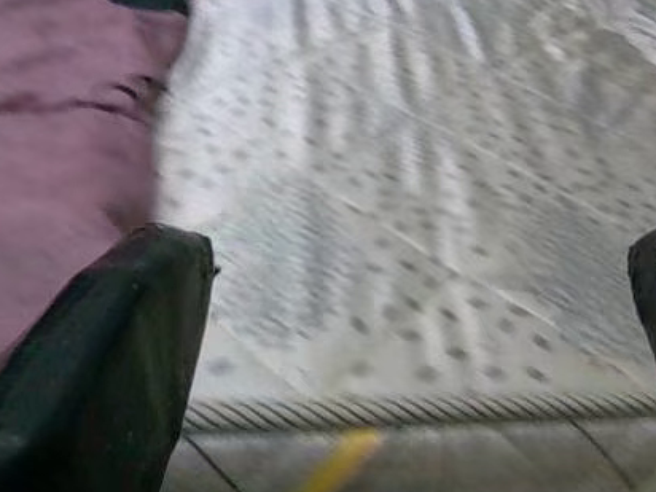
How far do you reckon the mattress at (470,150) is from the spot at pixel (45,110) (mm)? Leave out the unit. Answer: 225
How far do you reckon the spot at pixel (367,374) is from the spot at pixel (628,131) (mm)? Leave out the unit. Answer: 286
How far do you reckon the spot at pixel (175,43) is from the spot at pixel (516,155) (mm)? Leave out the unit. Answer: 218
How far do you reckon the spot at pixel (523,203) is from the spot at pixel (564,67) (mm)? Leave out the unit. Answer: 193
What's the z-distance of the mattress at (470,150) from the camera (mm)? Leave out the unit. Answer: 378
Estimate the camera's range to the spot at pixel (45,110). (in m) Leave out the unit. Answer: 0.292
